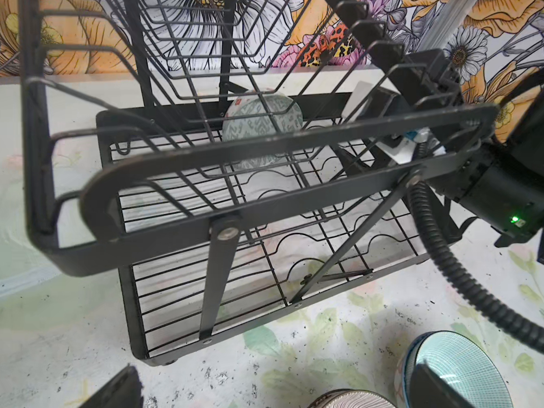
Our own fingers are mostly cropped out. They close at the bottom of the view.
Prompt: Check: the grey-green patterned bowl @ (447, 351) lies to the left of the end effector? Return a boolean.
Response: False

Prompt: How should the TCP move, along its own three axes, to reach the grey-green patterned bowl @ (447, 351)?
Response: 19.9 cm right / 17.2 cm down / 15.6 cm forward

